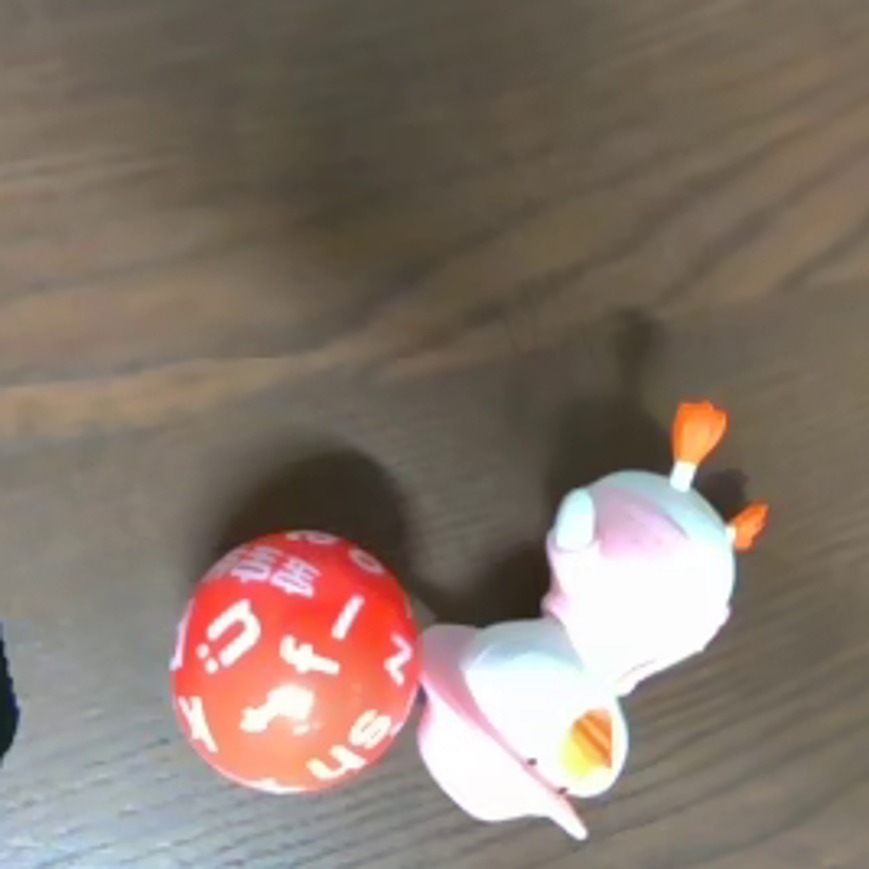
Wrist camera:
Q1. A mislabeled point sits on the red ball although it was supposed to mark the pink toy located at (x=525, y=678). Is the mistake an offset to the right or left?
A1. left

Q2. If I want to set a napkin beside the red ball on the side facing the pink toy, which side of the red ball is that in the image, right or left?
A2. right

